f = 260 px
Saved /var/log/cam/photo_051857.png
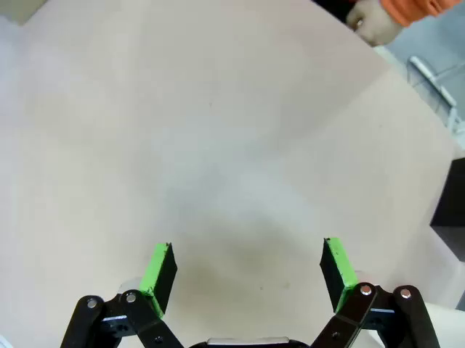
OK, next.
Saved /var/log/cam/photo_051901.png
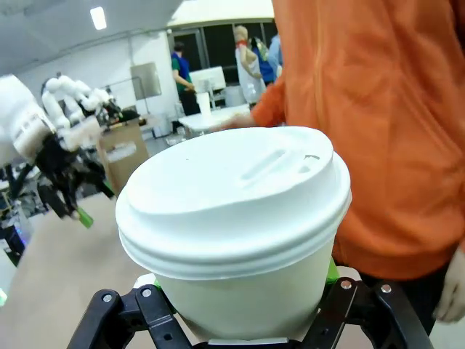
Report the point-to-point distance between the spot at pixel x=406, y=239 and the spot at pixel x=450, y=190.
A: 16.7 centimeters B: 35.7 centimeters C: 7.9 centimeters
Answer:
C
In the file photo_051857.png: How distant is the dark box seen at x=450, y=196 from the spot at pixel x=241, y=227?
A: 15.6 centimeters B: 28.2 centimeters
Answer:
B
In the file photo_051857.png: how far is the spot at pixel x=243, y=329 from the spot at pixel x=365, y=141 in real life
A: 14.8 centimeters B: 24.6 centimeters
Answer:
B
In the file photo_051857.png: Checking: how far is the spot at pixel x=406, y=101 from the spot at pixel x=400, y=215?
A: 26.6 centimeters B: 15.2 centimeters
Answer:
B
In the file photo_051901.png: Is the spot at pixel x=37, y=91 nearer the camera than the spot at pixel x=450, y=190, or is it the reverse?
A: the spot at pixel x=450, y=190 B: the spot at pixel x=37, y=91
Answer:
A
